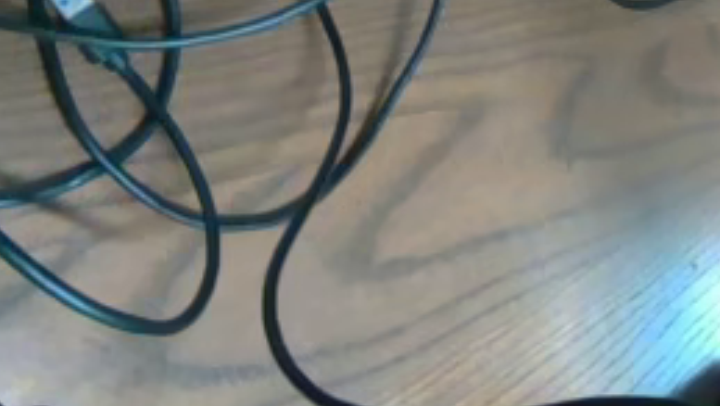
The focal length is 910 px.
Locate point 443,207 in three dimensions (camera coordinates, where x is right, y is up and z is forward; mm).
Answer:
(39, -1, 409)

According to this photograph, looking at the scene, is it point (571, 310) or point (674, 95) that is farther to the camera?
point (674, 95)

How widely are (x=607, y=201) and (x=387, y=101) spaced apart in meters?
0.151

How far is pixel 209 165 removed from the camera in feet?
1.129

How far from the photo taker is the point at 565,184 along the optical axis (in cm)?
45.7

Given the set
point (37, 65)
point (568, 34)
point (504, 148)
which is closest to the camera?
point (37, 65)

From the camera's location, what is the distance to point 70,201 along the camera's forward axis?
314 millimetres

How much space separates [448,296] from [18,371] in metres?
0.180

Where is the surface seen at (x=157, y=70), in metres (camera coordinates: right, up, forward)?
(-0.073, 0.049, 0.337)

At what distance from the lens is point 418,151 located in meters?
0.404

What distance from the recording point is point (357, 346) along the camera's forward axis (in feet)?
1.227

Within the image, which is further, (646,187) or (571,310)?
(646,187)

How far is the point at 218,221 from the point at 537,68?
0.645 feet

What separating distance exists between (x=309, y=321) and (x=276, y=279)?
0.072 feet

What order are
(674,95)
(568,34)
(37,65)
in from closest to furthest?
(37,65)
(568,34)
(674,95)

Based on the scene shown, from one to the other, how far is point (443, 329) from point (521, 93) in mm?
127

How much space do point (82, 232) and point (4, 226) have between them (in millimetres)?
25

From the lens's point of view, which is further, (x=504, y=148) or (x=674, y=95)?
(x=674, y=95)

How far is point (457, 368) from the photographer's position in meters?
0.403

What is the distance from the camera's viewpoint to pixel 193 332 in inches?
13.16

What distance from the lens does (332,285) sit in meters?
0.370

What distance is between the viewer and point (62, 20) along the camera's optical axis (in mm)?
317

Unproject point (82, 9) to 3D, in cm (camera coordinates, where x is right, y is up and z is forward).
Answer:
(-9.5, 6.7, 32.1)
